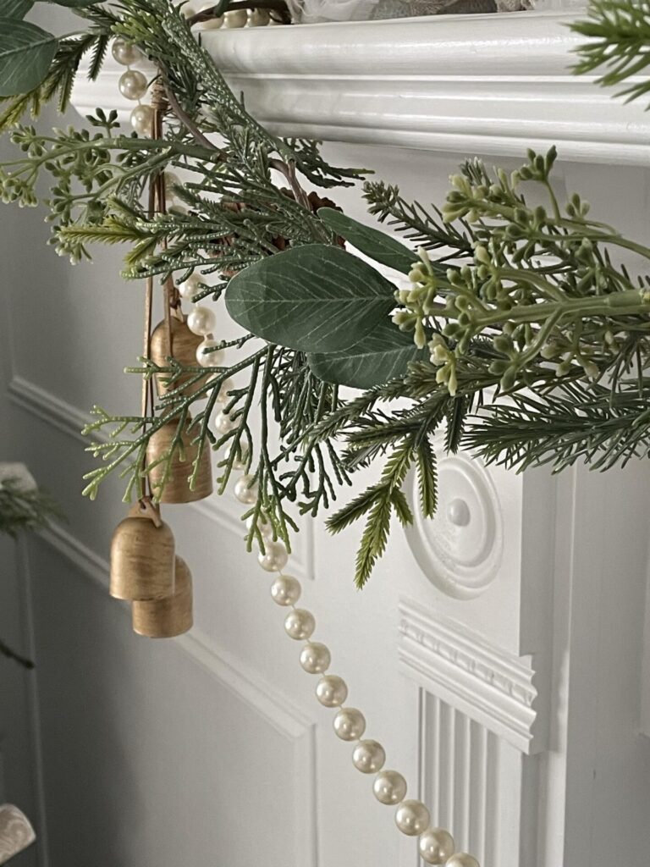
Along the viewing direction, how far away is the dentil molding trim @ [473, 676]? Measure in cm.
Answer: I'd estimate 129.2 centimeters.
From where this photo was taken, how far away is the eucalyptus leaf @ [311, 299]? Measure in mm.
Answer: Looks like 786 millimeters.
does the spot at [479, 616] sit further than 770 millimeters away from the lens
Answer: yes
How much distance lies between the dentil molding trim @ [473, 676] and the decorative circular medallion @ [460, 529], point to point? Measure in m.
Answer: About 0.118 meters apart.
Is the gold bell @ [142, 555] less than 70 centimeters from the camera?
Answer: no
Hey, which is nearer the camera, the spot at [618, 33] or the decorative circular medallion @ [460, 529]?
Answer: It's the spot at [618, 33].
